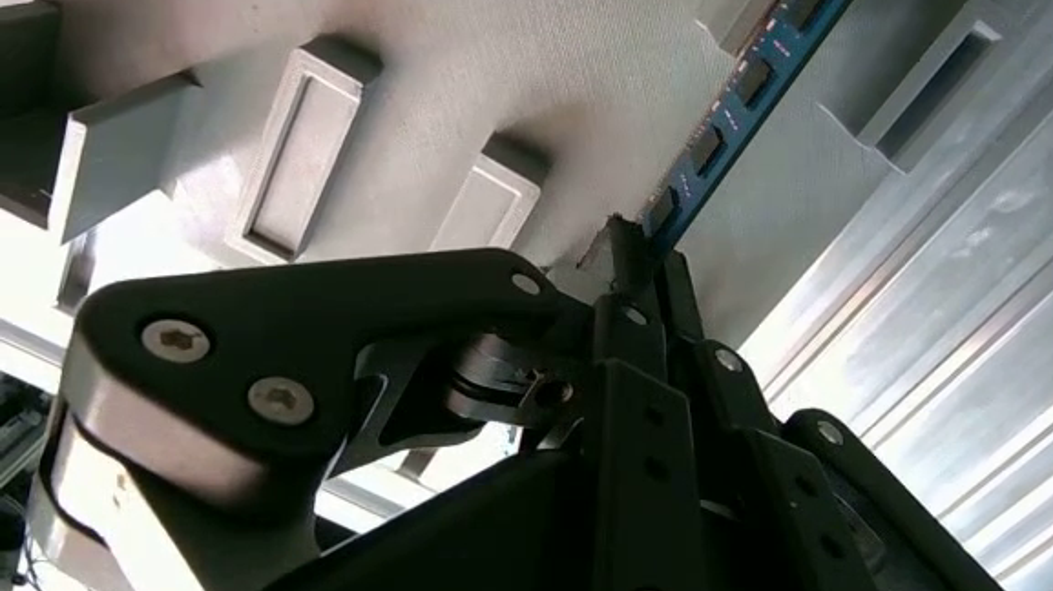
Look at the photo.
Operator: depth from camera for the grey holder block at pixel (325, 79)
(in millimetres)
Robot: 166mm
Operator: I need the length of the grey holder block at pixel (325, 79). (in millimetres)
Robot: 60mm
